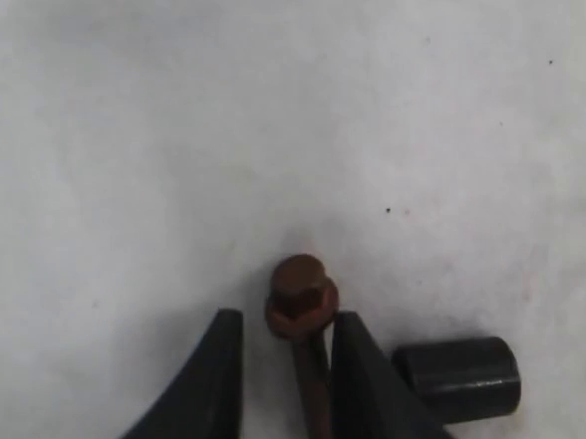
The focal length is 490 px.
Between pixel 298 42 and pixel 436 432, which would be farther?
pixel 298 42

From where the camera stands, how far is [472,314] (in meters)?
0.14

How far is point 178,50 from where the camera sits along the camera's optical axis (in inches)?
4.68

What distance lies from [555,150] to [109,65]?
0.12m

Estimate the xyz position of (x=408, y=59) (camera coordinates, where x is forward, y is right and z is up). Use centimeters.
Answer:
(12.5, 2.9, 4.1)

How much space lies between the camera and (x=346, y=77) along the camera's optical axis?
12.4cm

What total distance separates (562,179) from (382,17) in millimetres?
68

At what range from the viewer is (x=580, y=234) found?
0.14m

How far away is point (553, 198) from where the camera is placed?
0.460ft

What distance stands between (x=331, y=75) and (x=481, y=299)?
77 mm

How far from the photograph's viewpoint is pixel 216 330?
0.341 feet

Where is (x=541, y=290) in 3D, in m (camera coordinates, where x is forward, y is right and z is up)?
(0.147, 0.072, -0.020)

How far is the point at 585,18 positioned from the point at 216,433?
13.3 cm

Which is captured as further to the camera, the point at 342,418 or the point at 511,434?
the point at 511,434

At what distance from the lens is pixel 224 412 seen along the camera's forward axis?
91 millimetres

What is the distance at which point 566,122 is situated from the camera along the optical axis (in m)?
0.14

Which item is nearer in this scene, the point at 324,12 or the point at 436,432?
the point at 436,432
